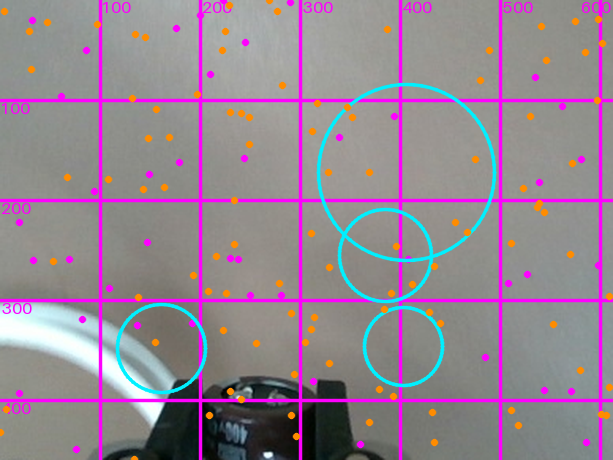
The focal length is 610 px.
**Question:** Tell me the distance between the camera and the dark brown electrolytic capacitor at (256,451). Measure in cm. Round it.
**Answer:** 14 cm

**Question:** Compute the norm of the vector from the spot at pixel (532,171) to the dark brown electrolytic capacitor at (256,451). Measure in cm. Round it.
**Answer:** 16 cm

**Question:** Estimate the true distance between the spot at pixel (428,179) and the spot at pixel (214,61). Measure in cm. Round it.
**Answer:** 10 cm

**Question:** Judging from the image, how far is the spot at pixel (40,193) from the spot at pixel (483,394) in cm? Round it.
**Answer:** 20 cm

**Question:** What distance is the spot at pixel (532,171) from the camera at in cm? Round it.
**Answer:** 24 cm

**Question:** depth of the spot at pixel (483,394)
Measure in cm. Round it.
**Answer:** 26 cm

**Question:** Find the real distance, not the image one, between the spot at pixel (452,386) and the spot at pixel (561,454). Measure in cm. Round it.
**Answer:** 5 cm

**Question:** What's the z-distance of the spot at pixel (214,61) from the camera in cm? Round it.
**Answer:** 24 cm

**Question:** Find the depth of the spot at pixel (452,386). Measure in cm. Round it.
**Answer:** 26 cm

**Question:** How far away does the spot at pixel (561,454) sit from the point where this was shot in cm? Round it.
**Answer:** 26 cm

